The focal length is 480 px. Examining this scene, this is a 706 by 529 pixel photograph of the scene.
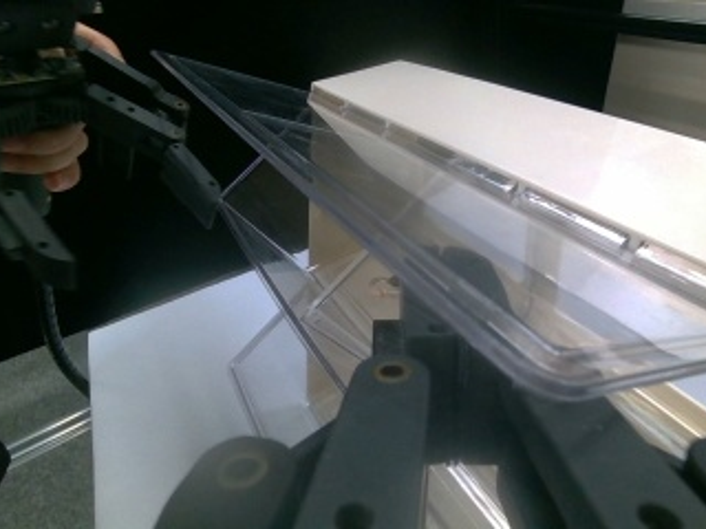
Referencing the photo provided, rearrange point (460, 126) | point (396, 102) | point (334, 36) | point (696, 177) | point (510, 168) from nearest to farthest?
point (696, 177)
point (510, 168)
point (460, 126)
point (396, 102)
point (334, 36)

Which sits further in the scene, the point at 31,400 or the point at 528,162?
the point at 31,400

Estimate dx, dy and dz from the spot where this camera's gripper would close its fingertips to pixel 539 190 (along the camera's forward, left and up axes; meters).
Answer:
(0.037, -0.040, 0.030)

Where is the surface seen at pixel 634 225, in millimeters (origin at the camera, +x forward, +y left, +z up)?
(115, -71, 10)

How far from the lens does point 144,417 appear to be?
0.43 m

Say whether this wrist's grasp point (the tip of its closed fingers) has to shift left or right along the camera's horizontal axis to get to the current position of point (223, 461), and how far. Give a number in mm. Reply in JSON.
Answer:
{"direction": "left", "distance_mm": 34}

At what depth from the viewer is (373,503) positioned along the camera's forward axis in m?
0.05

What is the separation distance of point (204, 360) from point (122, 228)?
0.91m

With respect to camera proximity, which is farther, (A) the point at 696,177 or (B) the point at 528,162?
(B) the point at 528,162

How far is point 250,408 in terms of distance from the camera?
0.32m

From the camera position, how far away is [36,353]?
1664mm

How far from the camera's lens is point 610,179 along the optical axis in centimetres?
14.5

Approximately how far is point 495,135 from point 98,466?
1.314 feet

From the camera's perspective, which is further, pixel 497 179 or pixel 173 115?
pixel 173 115

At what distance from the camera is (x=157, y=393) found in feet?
1.50

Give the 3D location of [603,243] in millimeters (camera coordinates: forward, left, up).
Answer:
(118, -65, 5)

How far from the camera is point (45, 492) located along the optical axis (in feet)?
4.01

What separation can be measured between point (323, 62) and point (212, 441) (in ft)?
3.12

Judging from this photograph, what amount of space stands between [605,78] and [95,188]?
145.1cm

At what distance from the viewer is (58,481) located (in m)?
1.24

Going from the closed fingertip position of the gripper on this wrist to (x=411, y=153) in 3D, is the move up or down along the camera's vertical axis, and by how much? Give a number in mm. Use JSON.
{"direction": "up", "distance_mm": 55}

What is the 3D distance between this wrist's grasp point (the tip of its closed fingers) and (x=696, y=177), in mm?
96

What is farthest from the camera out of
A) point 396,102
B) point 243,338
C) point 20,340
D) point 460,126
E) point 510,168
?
point 20,340

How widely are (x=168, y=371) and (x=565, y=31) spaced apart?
1346 millimetres

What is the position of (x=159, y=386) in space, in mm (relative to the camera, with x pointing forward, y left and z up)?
(463, 178, -114)

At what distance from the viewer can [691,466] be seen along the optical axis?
0.05 metres

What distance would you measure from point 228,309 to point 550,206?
44.6 cm
